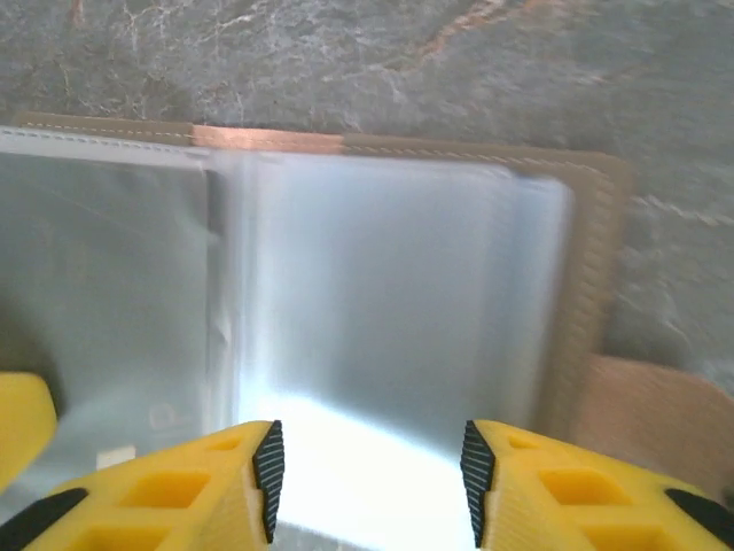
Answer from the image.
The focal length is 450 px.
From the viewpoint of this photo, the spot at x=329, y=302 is 109mm away.
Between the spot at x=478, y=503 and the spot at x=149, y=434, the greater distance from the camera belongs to the spot at x=149, y=434.
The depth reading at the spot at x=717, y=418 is 89mm.
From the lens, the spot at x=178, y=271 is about 122mm away.
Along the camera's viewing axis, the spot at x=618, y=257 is 91mm out.
